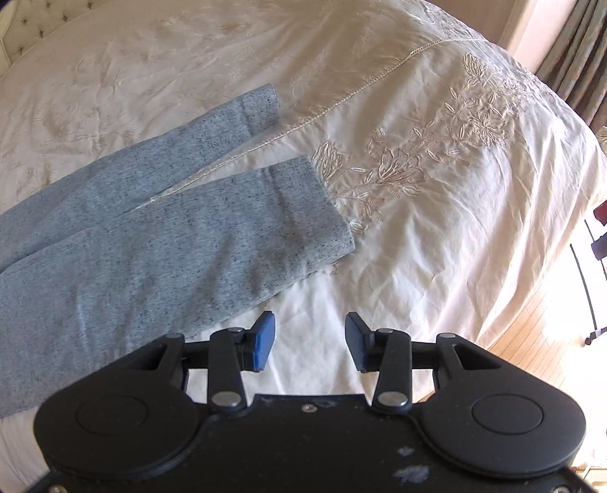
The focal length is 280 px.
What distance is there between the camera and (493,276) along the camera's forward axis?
259mm

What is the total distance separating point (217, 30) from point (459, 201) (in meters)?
0.65

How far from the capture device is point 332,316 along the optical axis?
9.46 inches

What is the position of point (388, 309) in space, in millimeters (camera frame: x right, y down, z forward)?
(67, 49, 237)

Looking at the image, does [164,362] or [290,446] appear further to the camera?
[164,362]

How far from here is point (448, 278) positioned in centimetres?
24.7

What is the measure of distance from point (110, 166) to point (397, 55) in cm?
41.5

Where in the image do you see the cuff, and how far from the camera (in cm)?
(326, 212), 25.7 cm

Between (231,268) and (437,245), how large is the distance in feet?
0.63

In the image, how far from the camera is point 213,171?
0.932 ft

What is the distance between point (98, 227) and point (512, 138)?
0.53 m

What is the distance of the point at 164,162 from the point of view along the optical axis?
282 mm

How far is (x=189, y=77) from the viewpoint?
15.33 inches

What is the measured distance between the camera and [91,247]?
0.778ft

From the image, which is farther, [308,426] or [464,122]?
[464,122]

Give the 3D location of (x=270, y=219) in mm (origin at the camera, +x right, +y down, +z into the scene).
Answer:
(-38, -32, 262)

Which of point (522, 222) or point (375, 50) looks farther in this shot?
point (375, 50)

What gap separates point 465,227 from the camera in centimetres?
25.8
